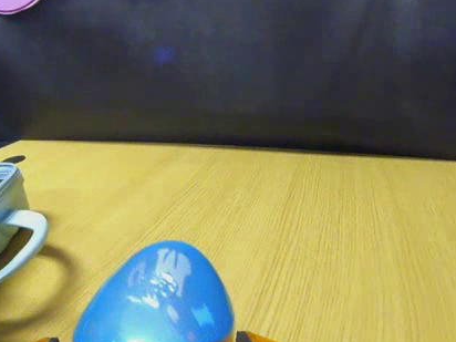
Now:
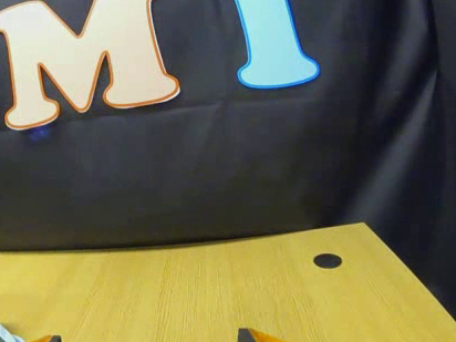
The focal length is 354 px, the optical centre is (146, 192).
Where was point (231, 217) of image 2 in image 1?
[390, 122]
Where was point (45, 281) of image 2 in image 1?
[130, 172]
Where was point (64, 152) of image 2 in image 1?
[179, 13]
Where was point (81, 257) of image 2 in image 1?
[186, 151]
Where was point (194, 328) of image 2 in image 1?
[331, 253]
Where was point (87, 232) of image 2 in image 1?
[200, 120]
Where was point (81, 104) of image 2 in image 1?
out of view
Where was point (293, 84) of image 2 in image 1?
out of view
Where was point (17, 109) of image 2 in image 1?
out of view
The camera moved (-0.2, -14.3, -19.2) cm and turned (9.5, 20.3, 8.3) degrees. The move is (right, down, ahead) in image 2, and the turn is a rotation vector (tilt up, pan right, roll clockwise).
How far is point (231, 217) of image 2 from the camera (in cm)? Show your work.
In image 1: (390, 122)
Lens distortion: too large to triangulate
Depth ≈ 75.7 cm
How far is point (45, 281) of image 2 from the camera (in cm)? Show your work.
In image 1: (130, 172)
Lens distortion: too large to triangulate
Depth ≈ 70.9 cm
